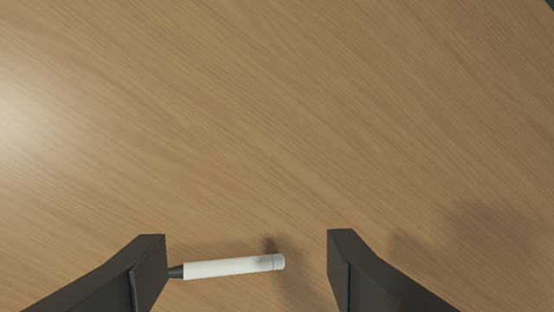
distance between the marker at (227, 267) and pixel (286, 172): 8.2 centimetres
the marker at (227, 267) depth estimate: 21.5 centimetres
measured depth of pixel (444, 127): 29.2 centimetres
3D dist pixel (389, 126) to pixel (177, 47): 18.7 centimetres
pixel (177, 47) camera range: 22.1 centimetres
